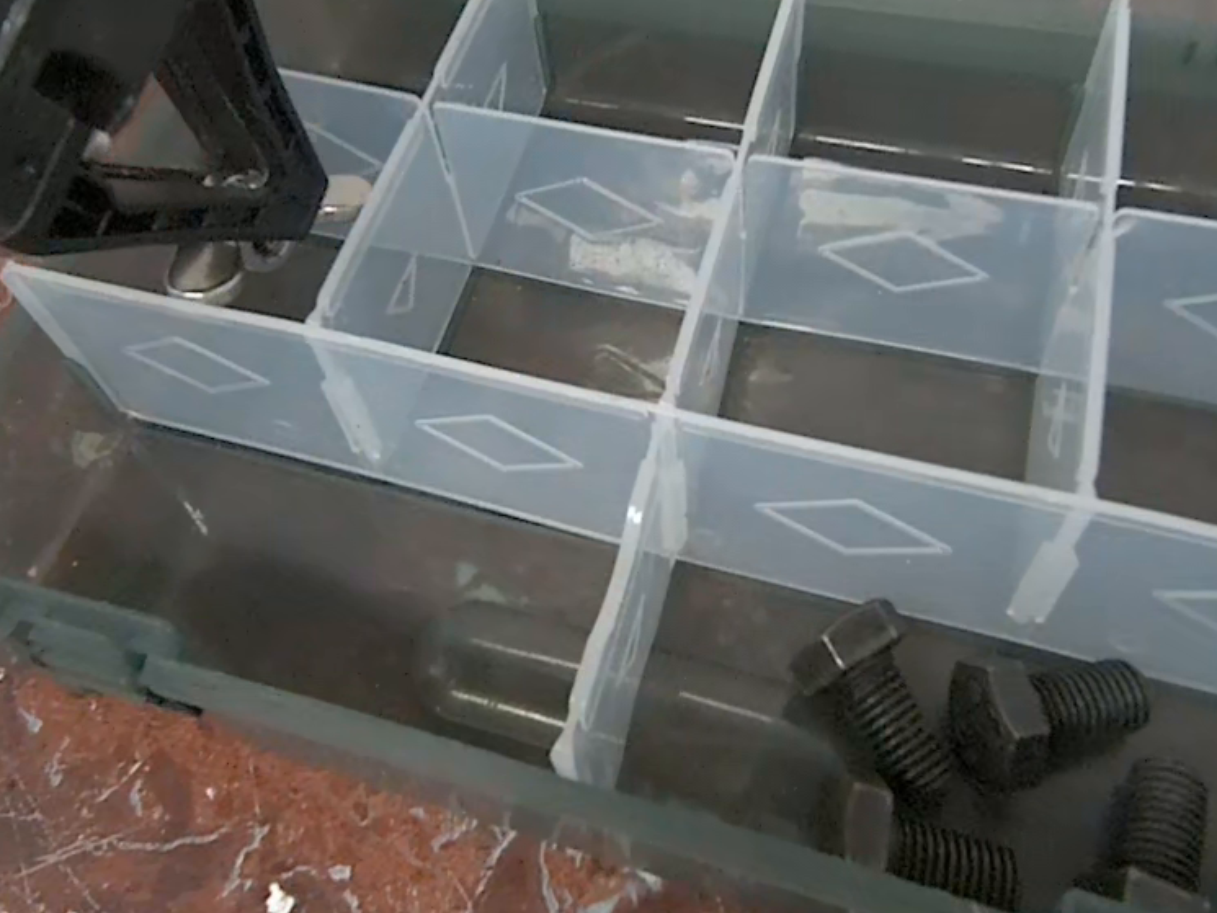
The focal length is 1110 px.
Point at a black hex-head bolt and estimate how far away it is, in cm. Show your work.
Location: (990, 712)
Opposite edges: (998, 659), (998, 791)
Size in the image = 791 - 659 = 132 px
Actual size ~ 2.3 cm
Distance from the camera = focal length * actual size / size in the image = 1110 * 2.3 / 132 = 19.3 cm
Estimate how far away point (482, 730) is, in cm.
23.1
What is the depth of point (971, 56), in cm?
27.5
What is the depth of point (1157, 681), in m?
0.223
